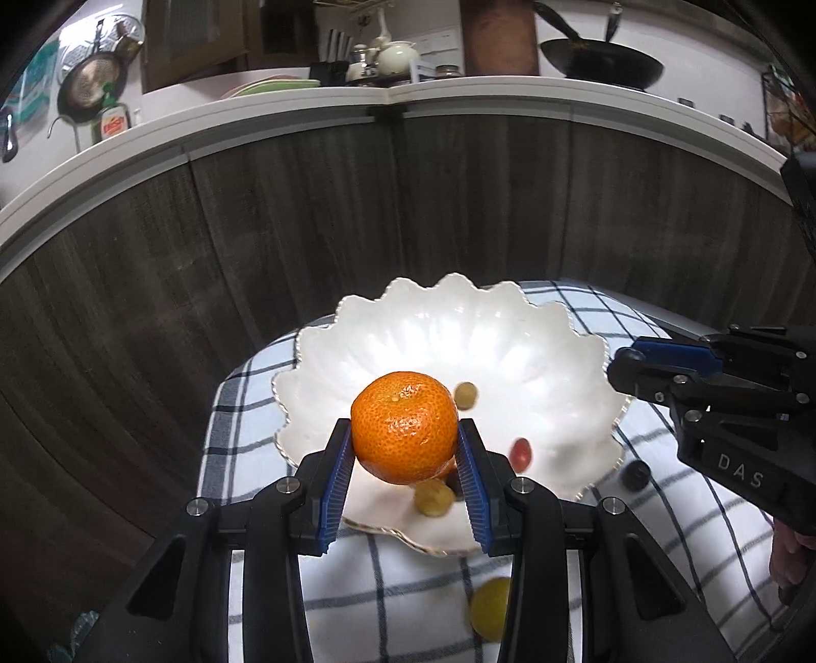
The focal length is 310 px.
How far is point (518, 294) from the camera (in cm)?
31.8
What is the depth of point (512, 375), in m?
0.30
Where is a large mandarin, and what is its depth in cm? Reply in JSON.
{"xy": [405, 427], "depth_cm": 10.3}
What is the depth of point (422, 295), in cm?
34.0
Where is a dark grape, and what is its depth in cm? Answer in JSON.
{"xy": [635, 474], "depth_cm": 18.3}
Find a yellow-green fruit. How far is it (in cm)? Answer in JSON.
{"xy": [490, 607], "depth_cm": 12.2}
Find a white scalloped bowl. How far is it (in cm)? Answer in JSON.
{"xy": [510, 331], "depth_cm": 32.2}
